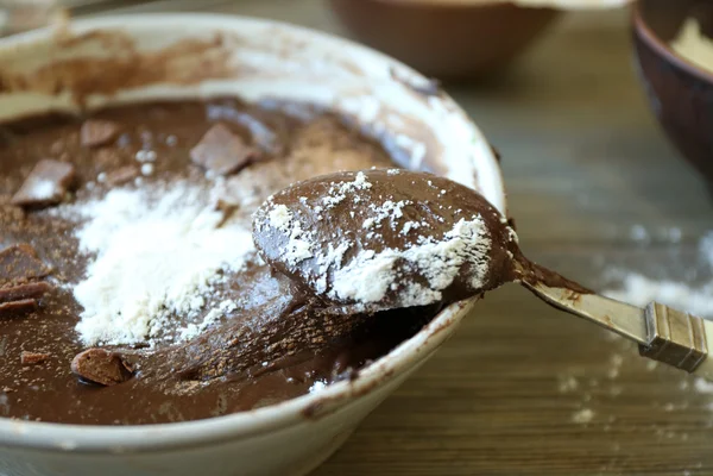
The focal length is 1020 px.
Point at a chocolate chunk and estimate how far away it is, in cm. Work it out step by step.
Location: (222, 151)
Edges: (193, 148), (259, 156)
Size in the image = √((259 − 193)² + (156 − 148)²) = 66 px
Real size ≈ 2.0 cm
Distance from the camera = focal length × real size ÷ size in the image = 1020 × 2.0 ÷ 66 = 30.9 cm
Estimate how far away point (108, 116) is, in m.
0.33
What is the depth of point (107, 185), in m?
0.29
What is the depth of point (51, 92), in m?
0.32
